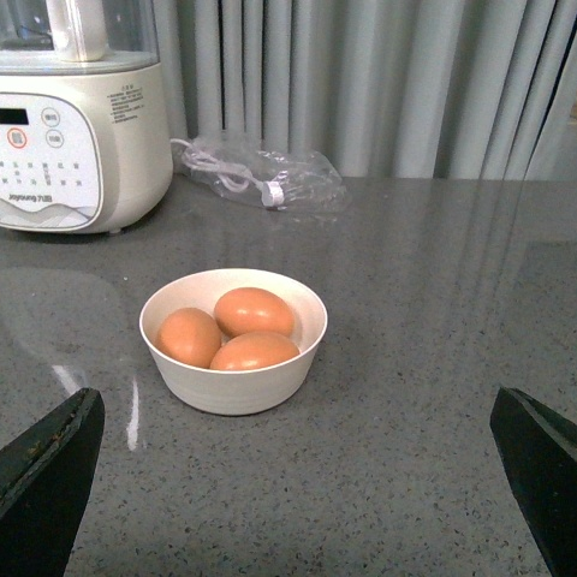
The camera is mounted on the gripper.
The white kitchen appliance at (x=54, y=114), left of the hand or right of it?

Left

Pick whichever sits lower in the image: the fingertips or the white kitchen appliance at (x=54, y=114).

The fingertips

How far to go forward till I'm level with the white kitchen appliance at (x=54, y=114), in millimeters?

370 millimeters

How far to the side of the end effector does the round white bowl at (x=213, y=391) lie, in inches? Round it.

Left: 1 inch

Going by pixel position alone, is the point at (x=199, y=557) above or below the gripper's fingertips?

Below

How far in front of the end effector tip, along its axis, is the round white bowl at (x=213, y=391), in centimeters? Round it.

13 centimeters

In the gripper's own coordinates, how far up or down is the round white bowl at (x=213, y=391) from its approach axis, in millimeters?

Down: 114 millimeters

